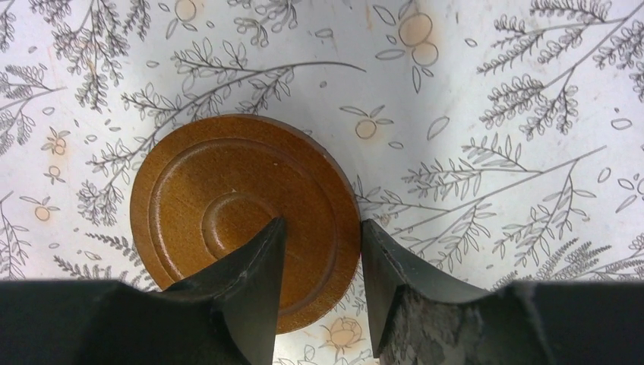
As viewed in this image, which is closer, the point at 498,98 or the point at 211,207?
the point at 498,98

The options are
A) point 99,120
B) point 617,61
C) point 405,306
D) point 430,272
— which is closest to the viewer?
point 405,306

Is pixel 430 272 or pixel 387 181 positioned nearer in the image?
pixel 430 272

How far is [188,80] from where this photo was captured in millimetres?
143

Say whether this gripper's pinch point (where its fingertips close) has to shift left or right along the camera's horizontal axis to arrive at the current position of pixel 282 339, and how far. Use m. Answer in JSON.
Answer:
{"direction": "left", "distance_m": 0.023}

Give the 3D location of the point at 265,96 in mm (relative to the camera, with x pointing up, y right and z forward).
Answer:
(38, -26, 140)

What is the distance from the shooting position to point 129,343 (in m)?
0.037

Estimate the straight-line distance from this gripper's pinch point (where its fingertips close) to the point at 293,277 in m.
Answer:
0.029

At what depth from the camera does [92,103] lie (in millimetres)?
152

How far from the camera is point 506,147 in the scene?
13.4cm

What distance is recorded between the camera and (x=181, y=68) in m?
0.141

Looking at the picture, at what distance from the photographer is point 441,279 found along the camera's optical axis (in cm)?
8.0

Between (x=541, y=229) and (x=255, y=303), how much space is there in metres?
0.127

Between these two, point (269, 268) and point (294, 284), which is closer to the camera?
point (269, 268)

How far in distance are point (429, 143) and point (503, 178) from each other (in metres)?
0.035

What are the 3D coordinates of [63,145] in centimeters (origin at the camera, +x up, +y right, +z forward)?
(2.0, -12.9, 16.0)

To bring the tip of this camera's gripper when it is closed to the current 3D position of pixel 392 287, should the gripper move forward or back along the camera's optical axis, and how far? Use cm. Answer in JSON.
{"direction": "back", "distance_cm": 7.1}

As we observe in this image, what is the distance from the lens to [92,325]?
0.032 m

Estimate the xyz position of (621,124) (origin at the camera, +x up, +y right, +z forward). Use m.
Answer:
(0.024, 0.115, 0.126)

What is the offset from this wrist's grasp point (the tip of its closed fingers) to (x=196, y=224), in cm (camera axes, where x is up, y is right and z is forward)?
(0.0, -6.0, 0.4)

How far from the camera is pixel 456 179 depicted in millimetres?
140

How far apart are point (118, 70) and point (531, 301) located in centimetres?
17.2

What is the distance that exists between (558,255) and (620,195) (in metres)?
0.034

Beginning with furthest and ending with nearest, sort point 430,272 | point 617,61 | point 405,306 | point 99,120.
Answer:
1. point 99,120
2. point 617,61
3. point 430,272
4. point 405,306

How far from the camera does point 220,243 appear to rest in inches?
6.11

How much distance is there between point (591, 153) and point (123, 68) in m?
0.201
